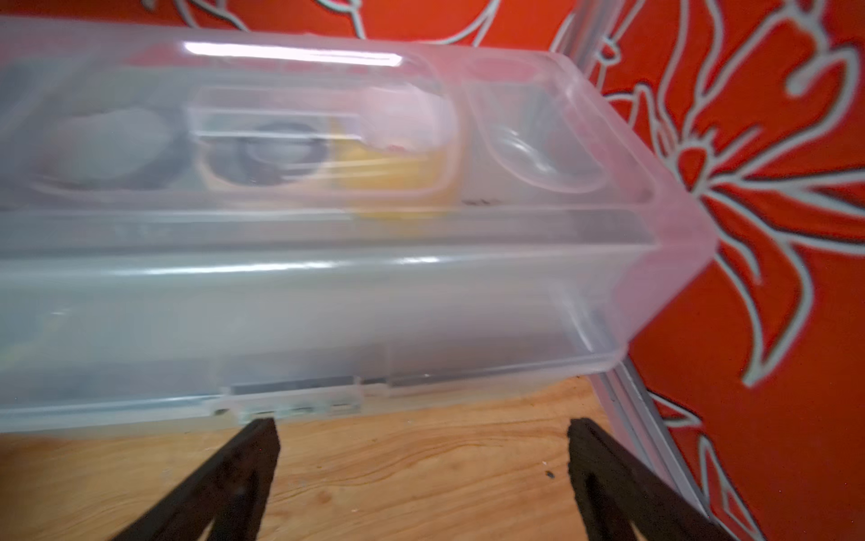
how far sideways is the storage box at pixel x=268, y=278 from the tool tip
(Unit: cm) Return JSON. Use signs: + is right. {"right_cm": -6}
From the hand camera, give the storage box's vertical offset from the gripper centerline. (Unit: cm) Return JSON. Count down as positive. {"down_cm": -3}
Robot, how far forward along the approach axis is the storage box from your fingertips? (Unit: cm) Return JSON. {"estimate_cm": 4}
